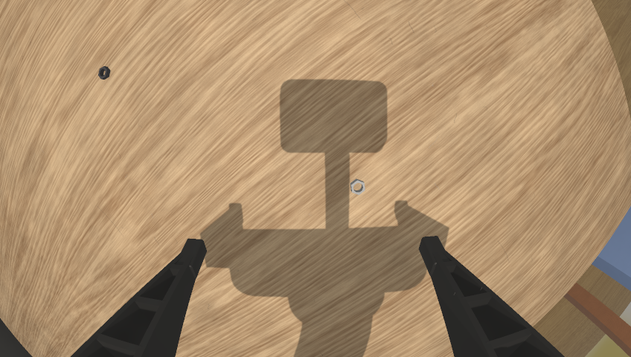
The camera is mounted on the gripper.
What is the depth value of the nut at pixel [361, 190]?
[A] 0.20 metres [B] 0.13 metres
A

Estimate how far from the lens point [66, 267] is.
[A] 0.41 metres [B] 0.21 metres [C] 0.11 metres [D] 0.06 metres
B

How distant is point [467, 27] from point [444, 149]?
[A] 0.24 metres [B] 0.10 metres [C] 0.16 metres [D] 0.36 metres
B

